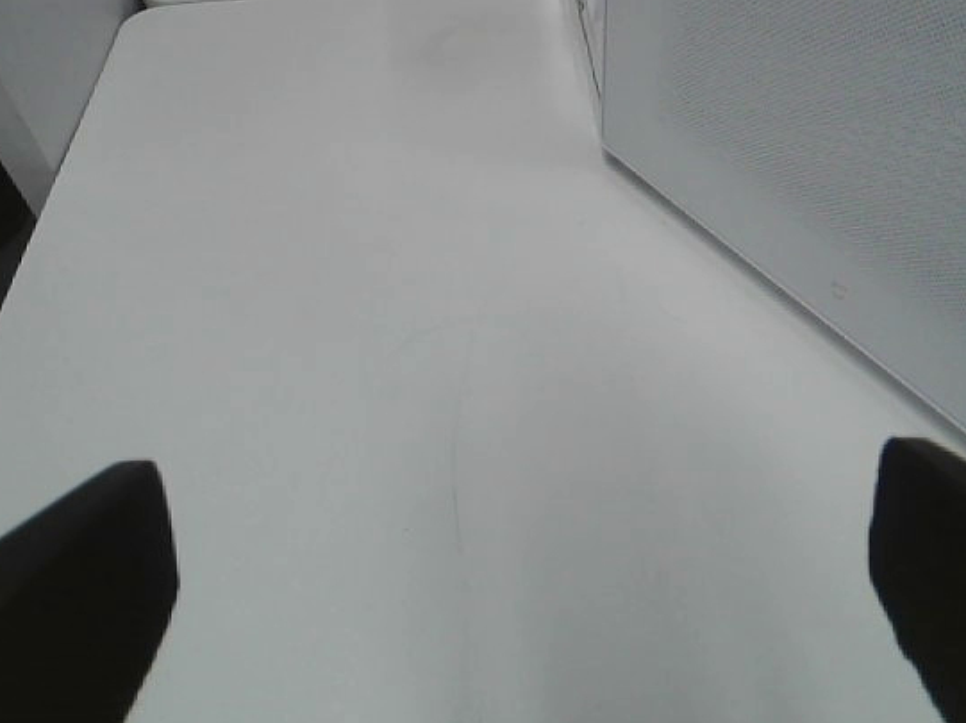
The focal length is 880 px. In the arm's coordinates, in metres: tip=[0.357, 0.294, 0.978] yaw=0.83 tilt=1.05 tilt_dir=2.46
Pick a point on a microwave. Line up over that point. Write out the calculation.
Microwave: pixel (840, 68)
Where the gripper would land: below the picture
Offset right in the picture ≈ 0.123 m
Offset up in the picture ≈ 0.239 m
Picture right, in the arm's axes = (cos(yaw), sin(yaw)) = (cos(0.83), sin(0.83)) = (0.675, 0.738)
Picture up, in the arm's axes = (-sin(yaw), cos(yaw)) = (-0.738, 0.675)
Move = offset right × picture right + offset up × picture up = 0.123 × (0.675, 0.738) + 0.239 × (-0.738, 0.675) = (-0.093, 0.252) m
Goal = tip + move = (0.357, 0.294) + (-0.093, 0.252) = (0.264, 0.546) m
Distance to move = √((-0.093)² + 0.252²) = 0.269 m
Already lined up (within 0.02 m)? 0.269 ≥ 0.02, so no
